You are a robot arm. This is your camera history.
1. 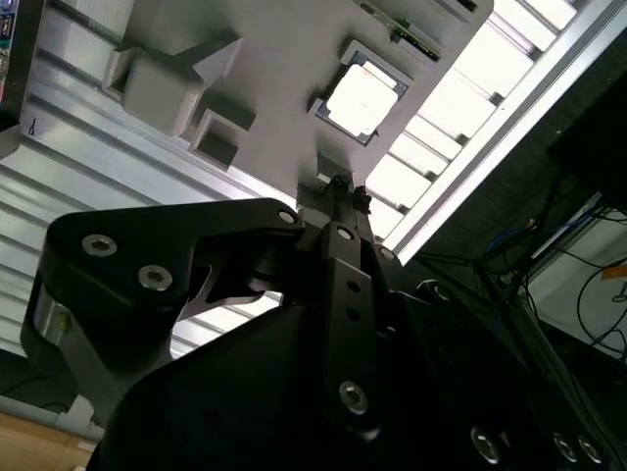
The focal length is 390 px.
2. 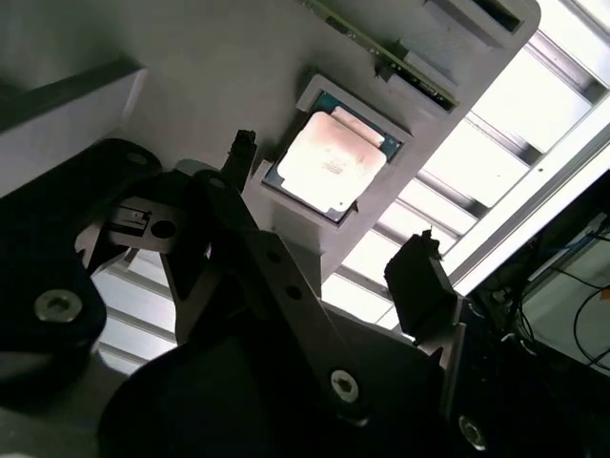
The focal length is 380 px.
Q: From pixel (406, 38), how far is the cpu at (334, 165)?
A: Approximately 6.5 cm.
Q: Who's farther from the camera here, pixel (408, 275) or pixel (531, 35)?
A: Pixel (531, 35).
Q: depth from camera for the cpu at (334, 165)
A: Approximately 18.5 cm.
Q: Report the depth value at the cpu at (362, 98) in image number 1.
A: Approximately 29.0 cm.
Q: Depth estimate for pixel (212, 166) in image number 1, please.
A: Approximately 34.6 cm.
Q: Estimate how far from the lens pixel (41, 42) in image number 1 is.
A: Approximately 29.2 cm.
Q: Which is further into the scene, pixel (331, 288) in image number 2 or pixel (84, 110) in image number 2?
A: Pixel (331, 288) in image number 2.
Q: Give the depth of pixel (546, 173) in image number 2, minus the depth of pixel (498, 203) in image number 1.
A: -108.5 cm.
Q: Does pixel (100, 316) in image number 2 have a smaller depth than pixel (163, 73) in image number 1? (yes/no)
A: Yes.
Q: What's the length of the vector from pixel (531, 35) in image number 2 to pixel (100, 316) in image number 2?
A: Approximately 19.6 cm.
